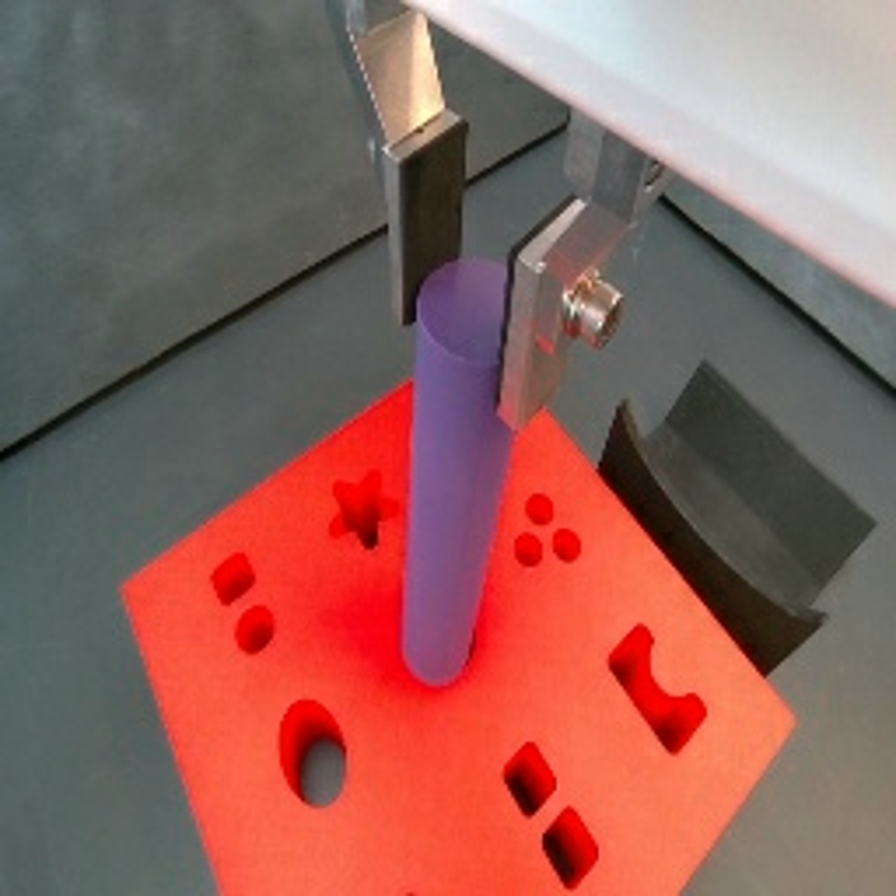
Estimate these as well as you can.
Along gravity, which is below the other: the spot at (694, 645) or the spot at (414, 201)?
spot at (694, 645)

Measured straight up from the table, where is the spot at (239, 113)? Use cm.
7.9

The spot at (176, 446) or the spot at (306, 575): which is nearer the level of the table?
spot at (176, 446)

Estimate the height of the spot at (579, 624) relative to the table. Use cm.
4.8

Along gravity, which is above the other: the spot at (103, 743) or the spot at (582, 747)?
spot at (582, 747)

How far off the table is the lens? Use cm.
29.6

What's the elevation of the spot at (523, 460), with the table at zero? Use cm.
4.8

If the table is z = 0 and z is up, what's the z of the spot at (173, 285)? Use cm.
2.9

